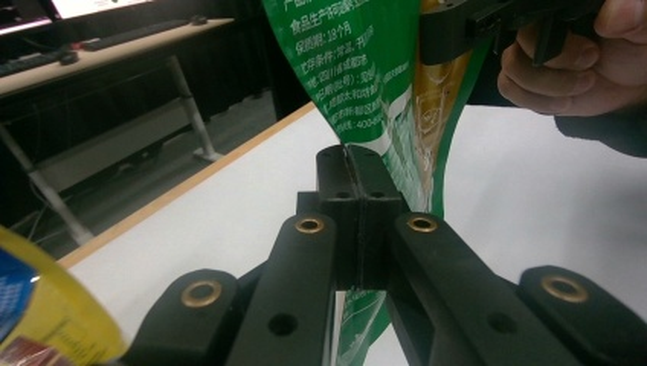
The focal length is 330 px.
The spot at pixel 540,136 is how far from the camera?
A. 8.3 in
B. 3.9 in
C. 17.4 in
C

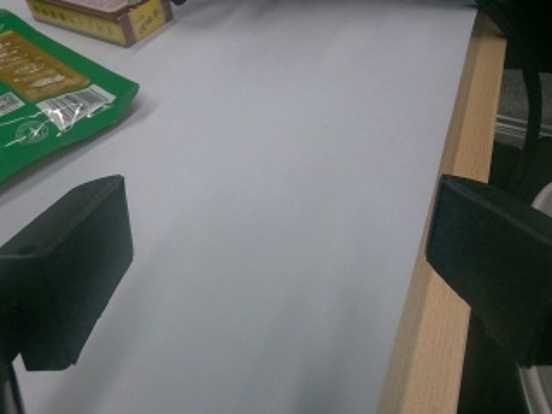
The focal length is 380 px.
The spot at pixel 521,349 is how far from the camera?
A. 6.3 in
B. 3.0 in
B

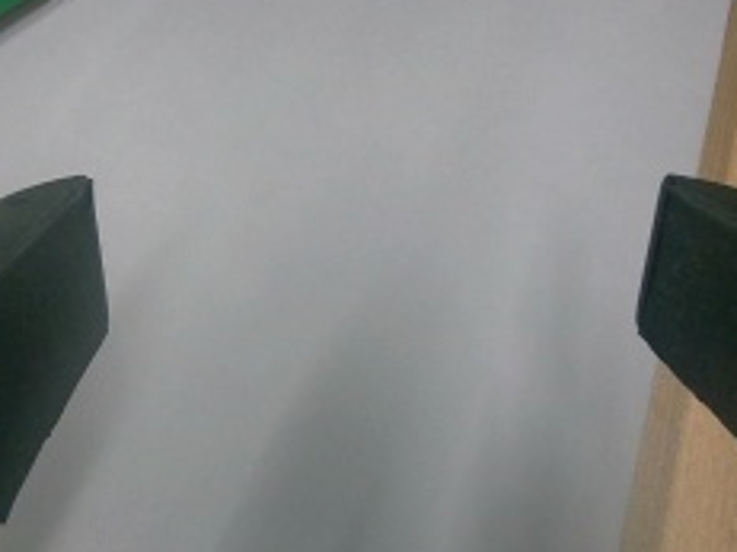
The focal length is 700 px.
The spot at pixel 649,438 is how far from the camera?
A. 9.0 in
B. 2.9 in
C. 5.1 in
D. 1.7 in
C

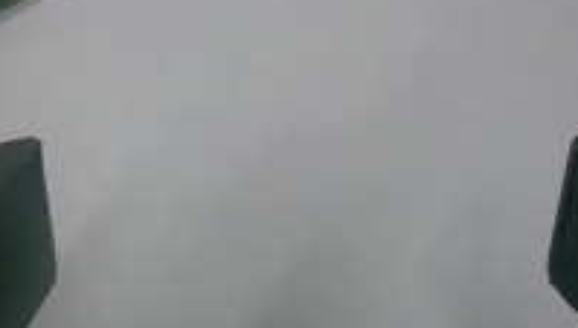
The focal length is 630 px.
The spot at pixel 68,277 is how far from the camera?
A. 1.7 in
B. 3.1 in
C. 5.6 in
C

